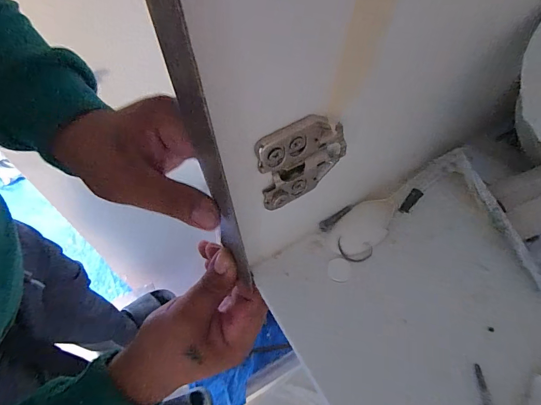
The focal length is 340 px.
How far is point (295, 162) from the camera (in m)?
0.169
